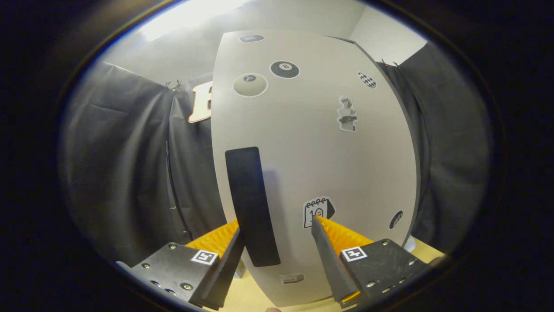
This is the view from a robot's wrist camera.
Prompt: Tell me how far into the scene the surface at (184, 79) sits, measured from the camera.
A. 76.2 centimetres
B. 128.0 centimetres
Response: A

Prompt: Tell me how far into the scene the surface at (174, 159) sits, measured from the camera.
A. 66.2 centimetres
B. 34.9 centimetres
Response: A

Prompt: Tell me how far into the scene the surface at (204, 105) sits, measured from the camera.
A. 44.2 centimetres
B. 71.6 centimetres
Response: B

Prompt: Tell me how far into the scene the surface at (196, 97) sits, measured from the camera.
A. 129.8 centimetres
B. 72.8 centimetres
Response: B

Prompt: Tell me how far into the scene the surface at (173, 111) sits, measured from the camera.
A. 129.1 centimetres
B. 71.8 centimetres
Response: B

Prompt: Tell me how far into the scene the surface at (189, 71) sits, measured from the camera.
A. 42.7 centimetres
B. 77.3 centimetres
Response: B

